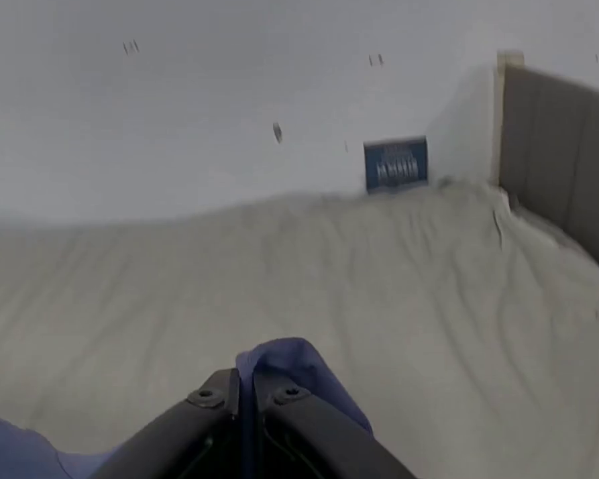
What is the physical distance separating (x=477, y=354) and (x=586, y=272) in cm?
25.6

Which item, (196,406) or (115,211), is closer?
(196,406)

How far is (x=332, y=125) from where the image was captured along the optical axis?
3.144 feet

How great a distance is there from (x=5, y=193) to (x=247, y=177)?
0.822 meters

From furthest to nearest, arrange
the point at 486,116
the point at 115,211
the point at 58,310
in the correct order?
the point at 115,211
the point at 486,116
the point at 58,310

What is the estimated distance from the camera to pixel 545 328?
492 millimetres

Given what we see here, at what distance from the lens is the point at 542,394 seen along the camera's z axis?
1.336 ft

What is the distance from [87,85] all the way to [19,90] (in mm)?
239

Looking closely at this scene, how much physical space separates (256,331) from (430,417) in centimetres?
29.5

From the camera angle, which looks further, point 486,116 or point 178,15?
point 486,116

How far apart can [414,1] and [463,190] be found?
48.7 cm

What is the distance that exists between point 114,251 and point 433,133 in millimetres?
889

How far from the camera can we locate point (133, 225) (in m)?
0.986

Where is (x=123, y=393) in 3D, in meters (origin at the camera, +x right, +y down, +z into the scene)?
(-0.248, 0.230, 0.489)

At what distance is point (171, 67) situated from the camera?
0.856 m

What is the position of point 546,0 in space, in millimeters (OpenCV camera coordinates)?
(716, -633, 784)

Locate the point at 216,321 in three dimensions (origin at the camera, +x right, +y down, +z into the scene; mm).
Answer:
(-135, 138, 619)

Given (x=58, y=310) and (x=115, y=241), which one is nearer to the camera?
(x=58, y=310)

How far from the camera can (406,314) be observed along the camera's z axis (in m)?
0.582

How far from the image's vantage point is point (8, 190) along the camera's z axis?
3.251 ft

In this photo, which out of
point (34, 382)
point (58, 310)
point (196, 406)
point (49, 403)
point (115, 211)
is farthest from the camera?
point (115, 211)

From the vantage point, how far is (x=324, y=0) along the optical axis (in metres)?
0.798

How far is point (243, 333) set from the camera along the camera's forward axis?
1.934 ft
